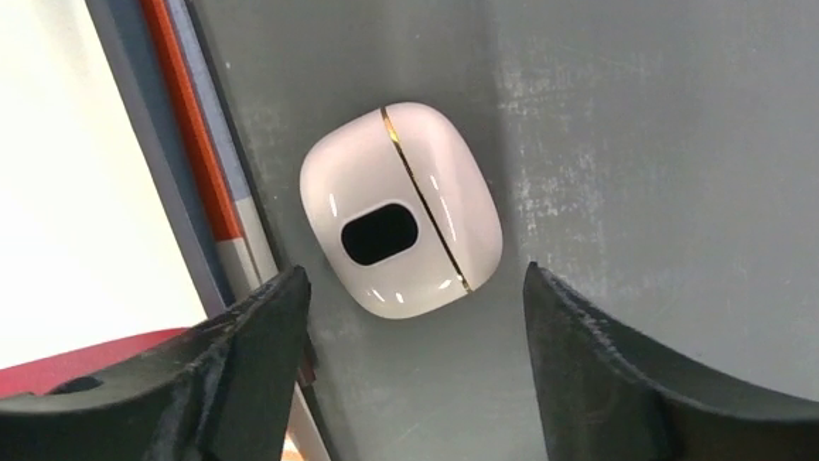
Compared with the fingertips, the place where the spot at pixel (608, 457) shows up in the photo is lower.
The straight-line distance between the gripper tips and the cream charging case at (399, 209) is 3.0 centimeters.
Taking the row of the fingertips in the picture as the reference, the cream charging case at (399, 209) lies above it.
